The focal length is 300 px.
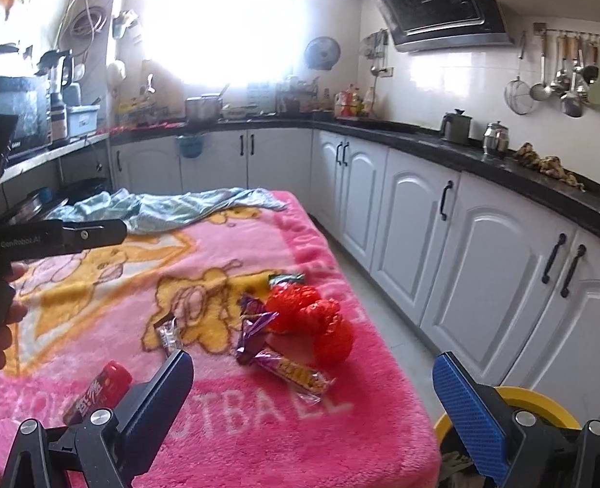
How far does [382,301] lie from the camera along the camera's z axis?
1311 millimetres

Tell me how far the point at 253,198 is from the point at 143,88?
148.0cm

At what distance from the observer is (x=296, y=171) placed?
1.90 meters

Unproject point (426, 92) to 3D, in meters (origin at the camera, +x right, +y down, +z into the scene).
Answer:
(0.751, -0.940, 1.525)

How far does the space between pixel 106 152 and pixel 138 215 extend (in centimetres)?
121.6

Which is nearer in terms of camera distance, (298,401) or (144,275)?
(298,401)

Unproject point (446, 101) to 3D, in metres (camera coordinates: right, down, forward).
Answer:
(0.803, -0.820, 1.384)

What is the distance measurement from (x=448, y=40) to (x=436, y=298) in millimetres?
1350

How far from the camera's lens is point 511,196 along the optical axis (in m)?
0.60

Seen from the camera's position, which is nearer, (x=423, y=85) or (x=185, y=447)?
(x=185, y=447)

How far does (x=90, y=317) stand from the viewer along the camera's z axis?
0.34 m

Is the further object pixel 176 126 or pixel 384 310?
pixel 176 126

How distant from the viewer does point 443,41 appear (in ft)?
3.94

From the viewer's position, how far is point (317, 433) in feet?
0.74

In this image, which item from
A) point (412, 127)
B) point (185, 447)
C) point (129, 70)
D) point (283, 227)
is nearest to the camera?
point (185, 447)

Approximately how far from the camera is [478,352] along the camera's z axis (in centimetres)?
73.3

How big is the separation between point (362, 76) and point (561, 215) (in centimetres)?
213.6

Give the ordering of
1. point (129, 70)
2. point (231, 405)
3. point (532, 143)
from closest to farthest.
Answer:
point (231, 405)
point (532, 143)
point (129, 70)

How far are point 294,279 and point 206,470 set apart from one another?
0.903 feet

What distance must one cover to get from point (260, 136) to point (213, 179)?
1.265ft

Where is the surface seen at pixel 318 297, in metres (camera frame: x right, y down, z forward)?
(0.022, 0.063, 0.345)

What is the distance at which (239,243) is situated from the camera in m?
0.56

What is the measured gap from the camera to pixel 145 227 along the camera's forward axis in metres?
0.60
